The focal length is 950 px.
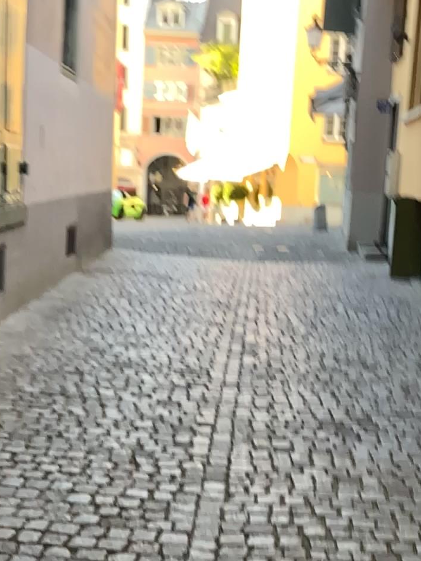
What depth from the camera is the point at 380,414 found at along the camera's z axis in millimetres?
4877

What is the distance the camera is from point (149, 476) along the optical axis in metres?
3.96

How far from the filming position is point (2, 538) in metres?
3.23

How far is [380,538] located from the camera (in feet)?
11.2

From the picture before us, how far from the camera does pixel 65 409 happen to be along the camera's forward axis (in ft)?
15.5
